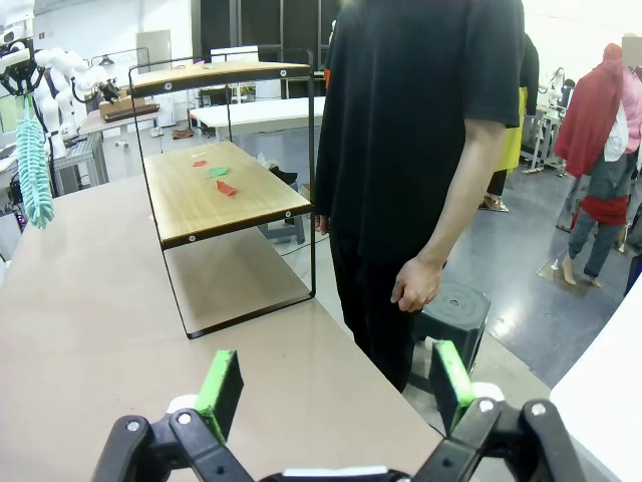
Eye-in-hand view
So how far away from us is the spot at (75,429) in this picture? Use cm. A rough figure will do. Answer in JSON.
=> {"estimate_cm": 33}
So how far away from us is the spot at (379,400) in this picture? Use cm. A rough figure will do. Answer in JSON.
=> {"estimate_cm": 41}
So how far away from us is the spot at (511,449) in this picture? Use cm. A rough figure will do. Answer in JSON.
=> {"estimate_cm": 9}
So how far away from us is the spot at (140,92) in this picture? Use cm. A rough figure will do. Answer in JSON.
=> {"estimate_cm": 32}
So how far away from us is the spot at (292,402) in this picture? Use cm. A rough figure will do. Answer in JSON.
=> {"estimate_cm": 40}
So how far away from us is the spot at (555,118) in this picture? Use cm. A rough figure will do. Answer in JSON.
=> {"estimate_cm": 325}
